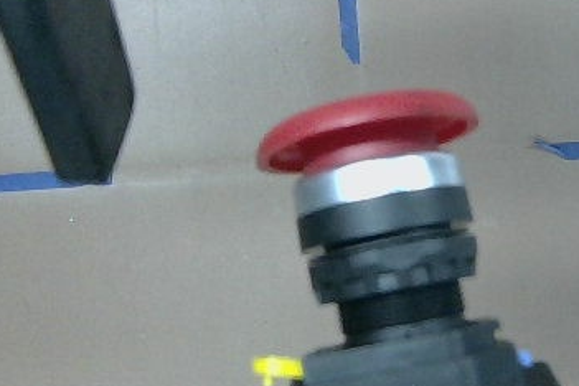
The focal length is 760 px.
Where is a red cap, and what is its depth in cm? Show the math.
Pixel: (404, 121)
Opposite edges: (258, 150), (472, 107)
Apparent size = √((472 − 258)² + (150 − 107)²) = 218 px
Real size ≈ 3.7 cm
Depth = focal length × real size ÷ apparent size = 760 × 3.7 ÷ 218 = 12.9 cm
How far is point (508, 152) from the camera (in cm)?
43.4
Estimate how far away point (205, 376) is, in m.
0.43
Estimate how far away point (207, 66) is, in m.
0.43
